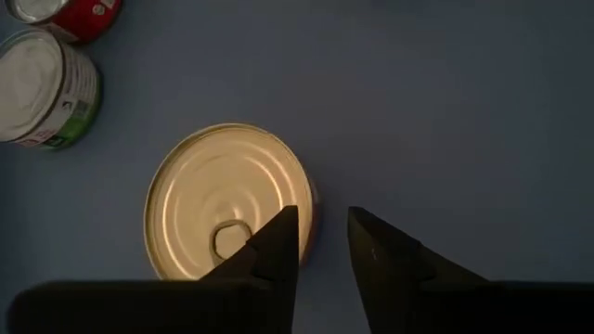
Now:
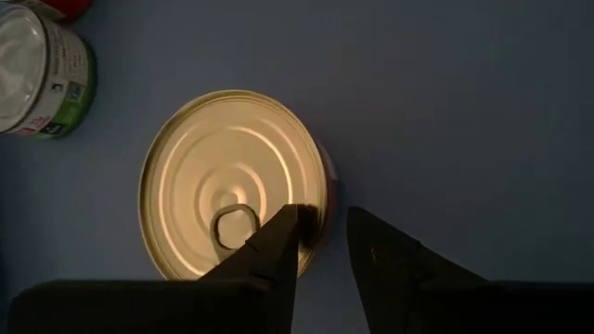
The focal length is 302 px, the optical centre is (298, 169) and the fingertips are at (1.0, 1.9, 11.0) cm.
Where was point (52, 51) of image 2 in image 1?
[67, 72]
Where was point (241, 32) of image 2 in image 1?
[243, 72]
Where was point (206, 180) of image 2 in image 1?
[210, 198]
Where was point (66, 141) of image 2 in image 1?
[67, 153]
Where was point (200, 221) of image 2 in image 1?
[203, 232]
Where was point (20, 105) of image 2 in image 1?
[29, 117]
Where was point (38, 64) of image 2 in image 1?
[52, 82]
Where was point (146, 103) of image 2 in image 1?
[149, 125]
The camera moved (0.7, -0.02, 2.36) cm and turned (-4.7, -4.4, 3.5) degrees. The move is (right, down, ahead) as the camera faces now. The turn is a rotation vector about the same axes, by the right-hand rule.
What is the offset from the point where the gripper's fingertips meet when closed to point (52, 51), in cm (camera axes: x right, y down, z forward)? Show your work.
Match in image 1: (67, 72)
Lens distortion: small
Corrected for the turn = (67, 72) rotated by (4.7, 4.4, -3.5) degrees = (90, 63)
Shift in x = 90 − 52 = 38 px
Pixels from centre = 90 − 298 = -208 px
Depth = (focal length × move right − pixels from centre × move ahead) / shift = (302 × 0.7 − (-208) × 2.36) / 38 = (211.4 − (-490.88)) / 38 = 702.28 / 38 = 18.5 cm
Right of the camera ≈ -15.3 cm
Down from the camera ≈ -7.3 cm
From the fingertips = (right, down, depth) − fingertips = (-15.3, -7.3, 18.5) − (1.0, 1.9, 11.0) = (-16.3, -9.2, 7.5) cm
Between the fingers? no
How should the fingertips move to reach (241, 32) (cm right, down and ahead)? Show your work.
Match in image 1: (243, 72)
Lens distortion: small
Corrected for the turn = (243, 72) rotated by (4.7, 4.4, -3.5) degrees = (259, 48)
Shift in x = 259 − 241 = 18 px
Pixels from centre = 259 − 298 = -39 px
Depth = (focal length × move right − pixels from centre × move ahead) / shift = (302 × 0.7 − (-39) × 2.36) / 18 = (211.4 − (-92.04)) / 18 = 303.44 / 18 = 16.9 cm
Right of the camera = (x − centre x) × depth / focal length = (241 − 298) × 16.9 / 302 = -3.2 cm
Down from the camera = (y − centre y) × depth / focal length = (32 − 169) × 16.9 / 302 = -7.7 cm
From the fingertips = (right, down, depth) − fingertips = (-3.2, -7.7, 16.9) − (1.0, 1.9, 11.0) = (-4.2, -9.6, 5.9) cm
Between the fingers? no
